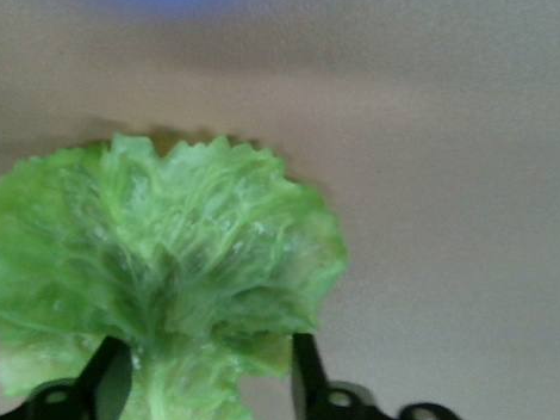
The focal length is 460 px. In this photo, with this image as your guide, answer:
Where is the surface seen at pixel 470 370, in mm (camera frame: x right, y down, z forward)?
(75, 63, 191)

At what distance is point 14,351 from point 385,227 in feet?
0.384

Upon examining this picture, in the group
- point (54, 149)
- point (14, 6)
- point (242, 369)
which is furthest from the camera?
point (242, 369)

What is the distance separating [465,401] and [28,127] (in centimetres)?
19.8

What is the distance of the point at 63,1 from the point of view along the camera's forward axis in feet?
0.310

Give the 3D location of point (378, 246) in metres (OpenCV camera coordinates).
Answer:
(0.030, 0.011, 0.147)

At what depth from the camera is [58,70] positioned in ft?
0.339

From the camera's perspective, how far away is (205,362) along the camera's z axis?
134 mm

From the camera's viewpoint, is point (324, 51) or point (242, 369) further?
point (242, 369)

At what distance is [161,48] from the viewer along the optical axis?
103 millimetres

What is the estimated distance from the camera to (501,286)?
0.534 feet

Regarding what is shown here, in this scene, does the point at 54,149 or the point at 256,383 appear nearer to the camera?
the point at 54,149

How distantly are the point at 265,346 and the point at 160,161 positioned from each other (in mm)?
63

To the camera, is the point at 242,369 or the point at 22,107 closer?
the point at 22,107

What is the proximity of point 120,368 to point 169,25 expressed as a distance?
0.097 metres

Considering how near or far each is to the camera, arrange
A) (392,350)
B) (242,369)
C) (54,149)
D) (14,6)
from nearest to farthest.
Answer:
(14,6) → (54,149) → (242,369) → (392,350)

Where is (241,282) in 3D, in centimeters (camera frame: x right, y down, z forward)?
(-1.1, 2.0, 12.8)

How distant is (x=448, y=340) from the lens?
17.8 cm

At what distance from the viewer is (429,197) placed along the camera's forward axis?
5.38 inches

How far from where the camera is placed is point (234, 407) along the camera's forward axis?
0.142 metres

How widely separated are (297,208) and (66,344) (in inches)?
3.06

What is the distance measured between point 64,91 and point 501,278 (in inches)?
5.74

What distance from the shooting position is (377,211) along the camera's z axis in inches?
5.45
